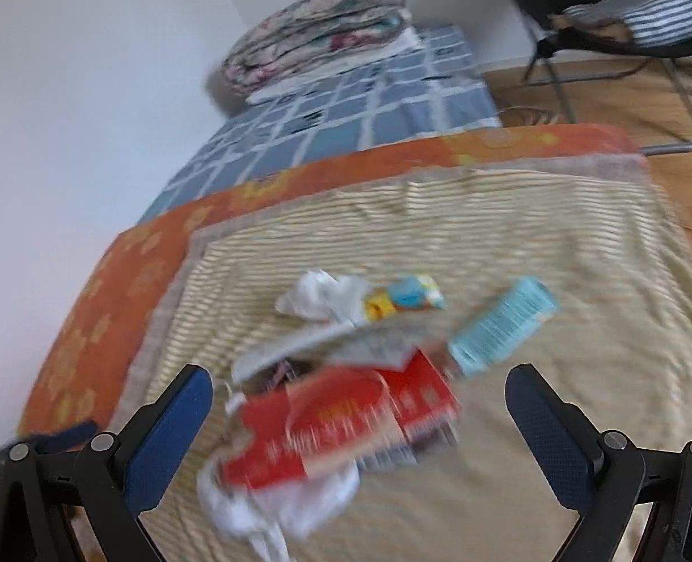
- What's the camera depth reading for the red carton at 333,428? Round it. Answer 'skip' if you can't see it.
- 20 cm
